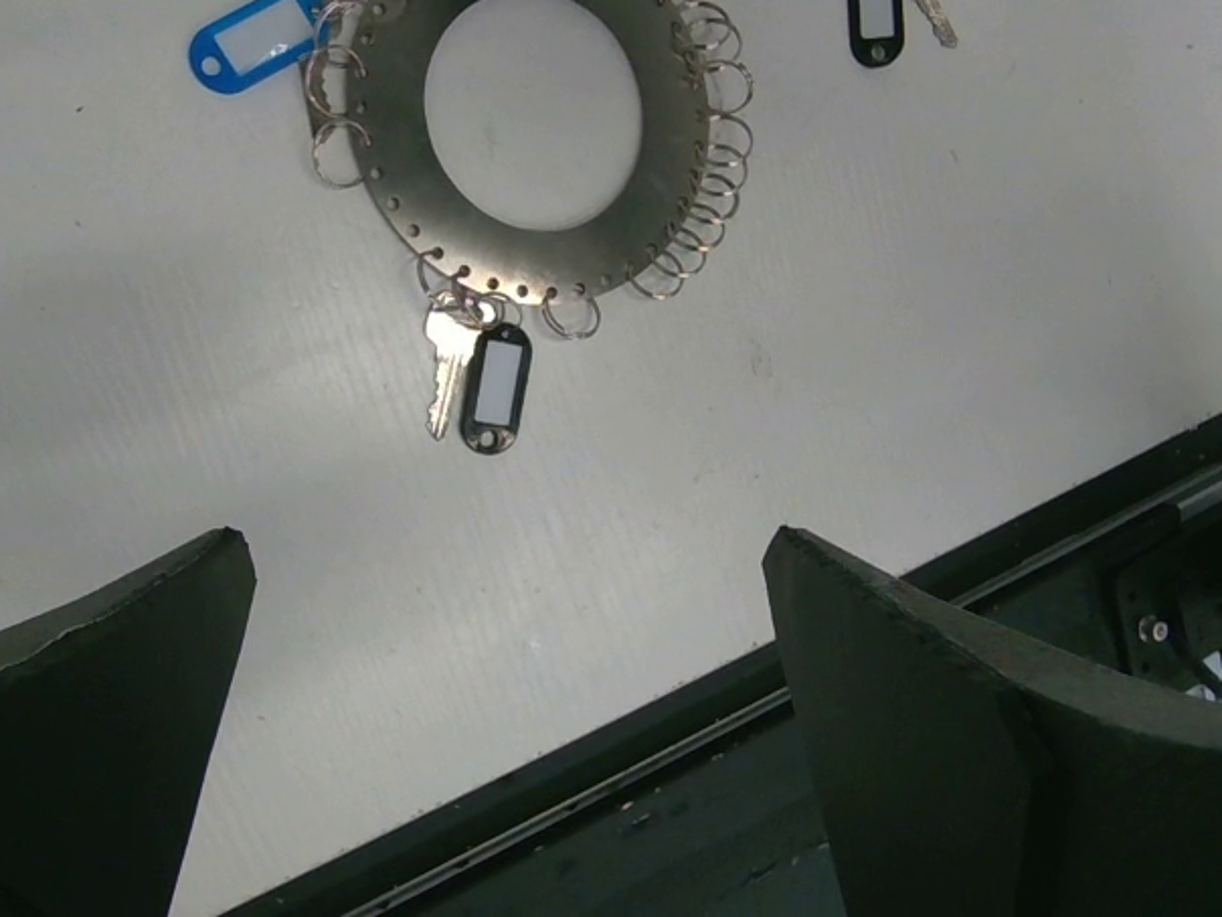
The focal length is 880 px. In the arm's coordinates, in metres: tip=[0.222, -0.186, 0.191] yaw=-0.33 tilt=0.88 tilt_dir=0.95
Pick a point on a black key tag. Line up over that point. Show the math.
Black key tag: at (500, 365)
Where the gripper would land: (354, 473)
Gap right in the image: about 0.052 m
Gap up in the image: about 0.039 m
Image right, in the arm's axes = (cos(yaw), sin(yaw)) = (cos(-0.33), sin(-0.33)) = (0.946, -0.324)
Image up, in the arm's axes = (-sin(yaw), cos(yaw)) = (0.324, 0.946)
Move = gap right * image right + gap up * image up = 0.052 * (0.946, -0.324) + 0.039 * (0.324, 0.946) = (0.062, 0.020) m
Target = tip + move = (0.222, -0.186) + (0.062, 0.020) = (0.284, -0.166) m
Distance to move = sqrt(0.062^2 + 0.020^2) = 0.065 m
Lined up to begin with (within 0.02 m)? 0.065 >= 0.02, so no
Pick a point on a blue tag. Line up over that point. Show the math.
Blue tag: at (255, 41)
Where the gripper would land: (354, 473)
Gap right in the image: about -0.033 m
Gap up in the image: about 0.144 m
Image right, in the arm's axes = (cos(yaw), sin(yaw)) = (cos(-0.33), sin(-0.33)) = (0.946, -0.324)
Image up, in the arm's axes = (-sin(yaw), cos(yaw)) = (0.324, 0.946)
Move = gap right * image right + gap up * image up = -0.033 * (0.946, -0.324) + 0.144 * (0.324, 0.946) = (0.015, 0.147) m
Target = tip + move = (0.222, -0.186) + (0.015, 0.147) = (0.237, -0.039) m
Distance to move = sqrt(0.015^2 + 0.147^2) = 0.148 m
Lined up to begin with (within 0.02 m)? 0.148 >= 0.02, so no
